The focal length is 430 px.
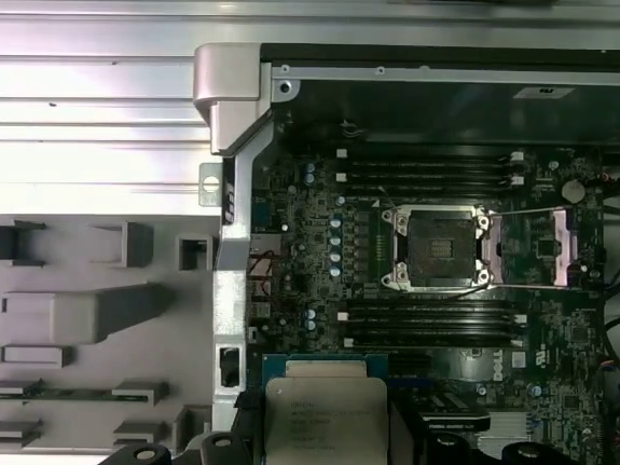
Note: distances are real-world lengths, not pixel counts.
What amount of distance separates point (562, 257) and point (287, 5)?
0.323m

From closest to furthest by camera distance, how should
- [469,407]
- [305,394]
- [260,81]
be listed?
1. [305,394]
2. [260,81]
3. [469,407]

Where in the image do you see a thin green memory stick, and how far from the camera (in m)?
(76,391), 0.364 m

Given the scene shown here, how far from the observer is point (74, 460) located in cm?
36.9

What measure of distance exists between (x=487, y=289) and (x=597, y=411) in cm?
14.2

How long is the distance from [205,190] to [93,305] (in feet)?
0.303

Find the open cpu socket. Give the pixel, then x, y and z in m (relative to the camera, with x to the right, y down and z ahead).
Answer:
[440, 245], at (0.112, 0.011, 0.369)

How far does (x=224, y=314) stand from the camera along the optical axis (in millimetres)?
215

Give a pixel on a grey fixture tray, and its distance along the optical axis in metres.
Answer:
(76,326), 0.237 metres

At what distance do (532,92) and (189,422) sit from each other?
1.189ft

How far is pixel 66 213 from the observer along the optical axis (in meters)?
0.385

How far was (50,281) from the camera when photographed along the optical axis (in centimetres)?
37.4

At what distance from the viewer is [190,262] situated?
360 mm

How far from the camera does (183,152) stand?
1.284 ft

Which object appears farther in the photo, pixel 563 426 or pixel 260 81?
pixel 563 426

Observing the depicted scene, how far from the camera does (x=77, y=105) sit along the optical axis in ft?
1.290

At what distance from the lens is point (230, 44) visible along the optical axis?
22.5 cm

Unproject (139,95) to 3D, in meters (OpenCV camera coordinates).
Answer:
(-0.158, -0.127, 0.394)

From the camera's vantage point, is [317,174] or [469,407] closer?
[469,407]

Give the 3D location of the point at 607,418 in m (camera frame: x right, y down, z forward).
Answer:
(0.258, 0.161, 0.366)
